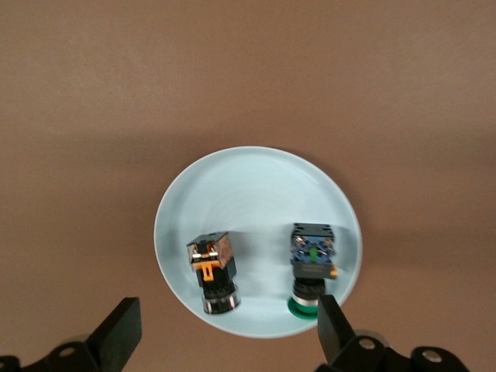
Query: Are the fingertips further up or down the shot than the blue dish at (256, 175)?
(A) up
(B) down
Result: B
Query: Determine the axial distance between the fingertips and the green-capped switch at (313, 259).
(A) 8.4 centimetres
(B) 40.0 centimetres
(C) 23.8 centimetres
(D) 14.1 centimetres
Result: A
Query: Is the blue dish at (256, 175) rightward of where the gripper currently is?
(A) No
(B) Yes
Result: B
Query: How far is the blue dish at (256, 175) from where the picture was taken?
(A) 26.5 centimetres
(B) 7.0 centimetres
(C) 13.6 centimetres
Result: A
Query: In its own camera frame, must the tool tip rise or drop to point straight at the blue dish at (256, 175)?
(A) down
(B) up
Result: B
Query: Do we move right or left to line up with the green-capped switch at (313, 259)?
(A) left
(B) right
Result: B
